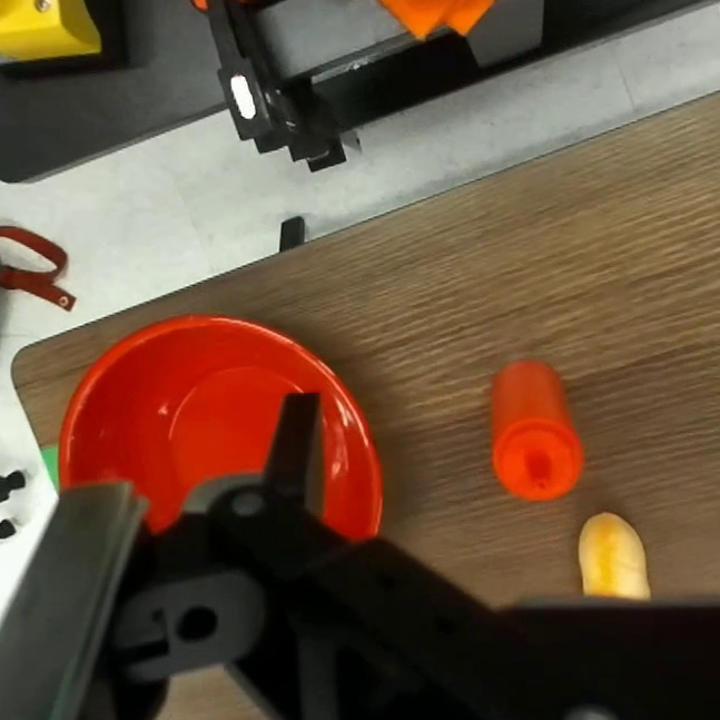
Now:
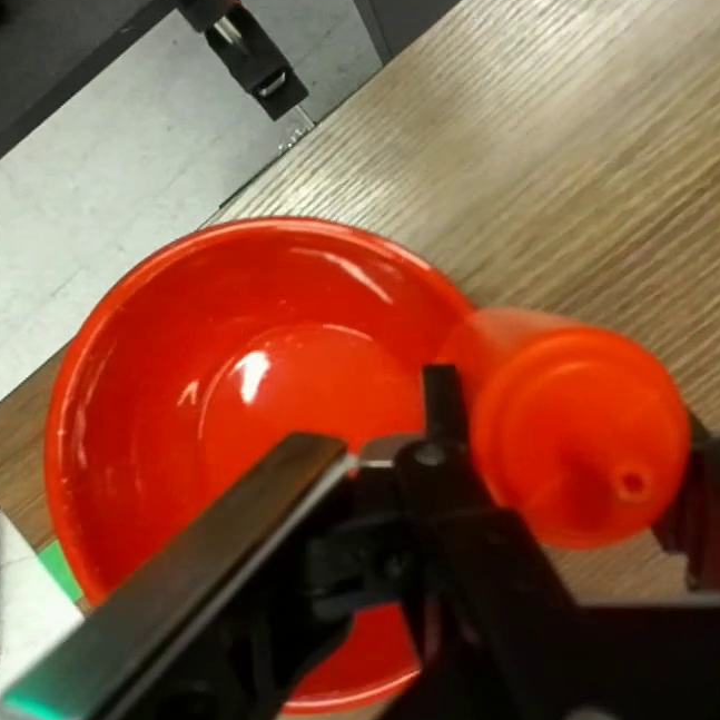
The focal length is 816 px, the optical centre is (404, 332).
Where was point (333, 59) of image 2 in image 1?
out of view
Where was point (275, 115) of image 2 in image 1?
[314, 170]
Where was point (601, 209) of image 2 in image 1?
[501, 373]
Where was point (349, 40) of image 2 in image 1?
out of view
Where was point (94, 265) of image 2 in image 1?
hidden
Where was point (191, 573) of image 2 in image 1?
on the gripper
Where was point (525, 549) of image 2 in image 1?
on the gripper
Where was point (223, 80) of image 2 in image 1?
out of view
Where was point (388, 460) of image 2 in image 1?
on the gripper
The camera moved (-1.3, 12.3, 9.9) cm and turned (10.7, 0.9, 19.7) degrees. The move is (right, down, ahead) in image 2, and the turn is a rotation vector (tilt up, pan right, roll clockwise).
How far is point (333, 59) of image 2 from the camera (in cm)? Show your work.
Match in image 1: out of view, so can't triangulate
Estimated depth ≈ 103.2 cm
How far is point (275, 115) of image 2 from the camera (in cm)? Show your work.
Match in image 1: (314, 170)
Lens distortion: small
Corrected for the turn = (314, 170) rotated by (-10.7, -0.9, -19.7) degrees = (280, 363)
Parallax in y = 363 - 115 = 248 px
Pixels from centre = 363 - 332 = 31 px
Depth = (focal length · move down - pixels from centre · move ahead) / parallax = (816 · 12.3 - 31 · 9.9) / 248 = (10036.8 - 306.9) / 248 = 9729.9 / 248 = 39.2 cm
